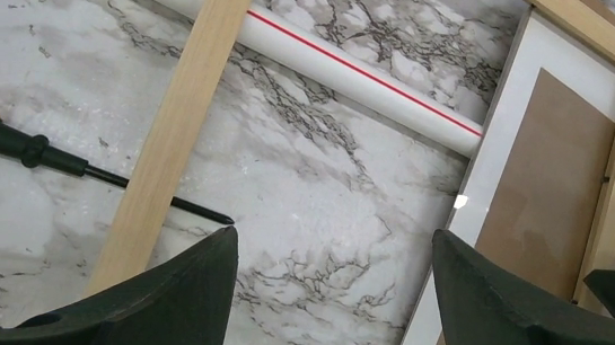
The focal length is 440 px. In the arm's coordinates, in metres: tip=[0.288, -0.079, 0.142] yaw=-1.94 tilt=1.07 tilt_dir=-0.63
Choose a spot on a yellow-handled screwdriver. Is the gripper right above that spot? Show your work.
Yellow-handled screwdriver: at (10, 143)
Spot straight below the gripper: (250, 241)
Offset right in the image ≈ -0.118 m
Offset up in the image ≈ 0.045 m
Image right, in the arm's axes = (cos(yaw), sin(yaw)) = (cos(-1.94), sin(-1.94)) = (-0.361, -0.933)
Image up, in the arm's axes = (-sin(yaw), cos(yaw)) = (0.933, -0.361)
Move = offset right * image right + offset up * image up = -0.118 * (-0.361, -0.933) + 0.045 * (0.933, -0.361) = (0.085, 0.094) m
Goal = tip + move = (0.288, -0.079) + (0.085, 0.094) = (0.373, 0.015) m
Distance to move = sqrt(0.085^2 + 0.094^2) = 0.127 m
Lined up (within 0.02 m)? 0.127 >= 0.02, so no
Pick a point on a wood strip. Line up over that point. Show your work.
Wood strip: at (137, 226)
Spot straight below the gripper: (250, 241)
Offset right in the image ≈ -0.062 m
Offset up in the image ≈ 0.007 m
Image right, in the arm's axes = (cos(yaw), sin(yaw)) = (cos(-1.94), sin(-1.94)) = (-0.361, -0.933)
Image up, in the arm's axes = (-sin(yaw), cos(yaw)) = (0.933, -0.361)
Move = offset right * image right + offset up * image up = -0.062 * (-0.361, -0.933) + 0.007 * (0.933, -0.361) = (0.029, 0.055) m
Goal = tip + move = (0.288, -0.079) + (0.029, 0.055) = (0.317, -0.024) m
Distance to move = sqrt(0.029^2 + 0.055^2) = 0.062 m
Lined up to begin with (within 0.02 m)? 0.062 >= 0.02, so no
